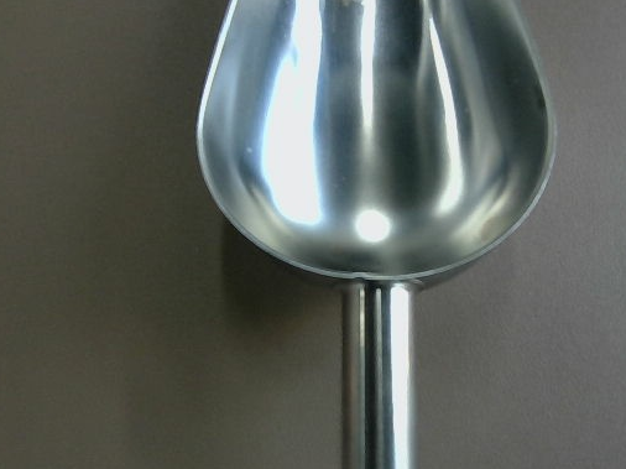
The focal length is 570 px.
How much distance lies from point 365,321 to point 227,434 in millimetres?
78

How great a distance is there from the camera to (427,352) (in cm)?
18.3

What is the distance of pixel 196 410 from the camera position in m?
0.19

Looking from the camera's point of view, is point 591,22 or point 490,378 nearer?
point 490,378

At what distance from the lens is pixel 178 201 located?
0.20 meters

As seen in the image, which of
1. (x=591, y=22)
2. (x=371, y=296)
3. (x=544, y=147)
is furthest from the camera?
(x=591, y=22)

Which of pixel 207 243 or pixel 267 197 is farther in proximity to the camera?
pixel 207 243

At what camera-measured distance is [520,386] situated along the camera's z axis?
17.9 centimetres

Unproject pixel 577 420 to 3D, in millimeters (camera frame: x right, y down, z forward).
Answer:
(84, 59, 176)

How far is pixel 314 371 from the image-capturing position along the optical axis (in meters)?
0.18

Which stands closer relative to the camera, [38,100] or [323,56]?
[323,56]

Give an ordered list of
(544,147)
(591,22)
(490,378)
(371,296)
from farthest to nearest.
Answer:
(591,22) > (490,378) > (544,147) > (371,296)

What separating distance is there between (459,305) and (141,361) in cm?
10.6

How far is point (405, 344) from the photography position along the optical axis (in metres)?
0.13

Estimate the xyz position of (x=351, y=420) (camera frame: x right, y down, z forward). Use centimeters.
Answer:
(0.9, 4.2, 12.9)

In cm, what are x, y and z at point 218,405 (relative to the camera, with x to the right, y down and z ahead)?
(-3.1, 5.5, 18.5)

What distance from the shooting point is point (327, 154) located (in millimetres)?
176

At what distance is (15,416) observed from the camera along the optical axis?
19.0 cm

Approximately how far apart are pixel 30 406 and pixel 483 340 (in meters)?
0.15

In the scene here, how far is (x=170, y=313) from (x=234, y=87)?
77 mm

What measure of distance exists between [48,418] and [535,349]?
0.16 meters

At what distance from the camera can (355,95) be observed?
0.594 feet

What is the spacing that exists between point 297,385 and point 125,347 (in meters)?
0.06
